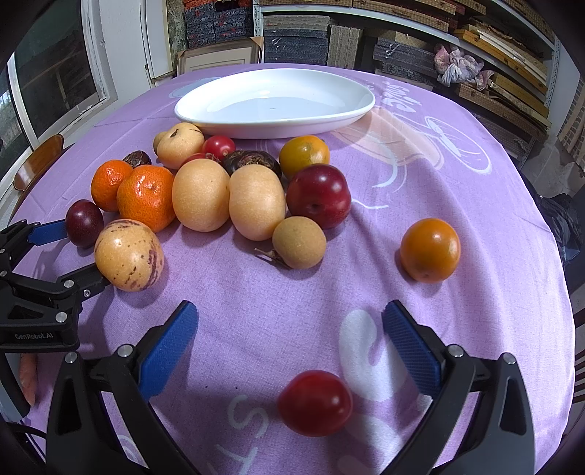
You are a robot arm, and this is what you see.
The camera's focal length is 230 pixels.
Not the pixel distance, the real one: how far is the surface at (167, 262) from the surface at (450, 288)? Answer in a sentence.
I get 18.9 centimetres.
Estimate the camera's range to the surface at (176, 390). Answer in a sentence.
Its depth is about 8.6 centimetres.
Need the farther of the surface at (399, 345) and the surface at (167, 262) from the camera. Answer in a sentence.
It would be the surface at (167, 262).
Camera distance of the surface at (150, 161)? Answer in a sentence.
The depth is 19.0 centimetres.
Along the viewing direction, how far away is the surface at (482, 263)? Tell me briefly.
Estimated at 11.7 centimetres.
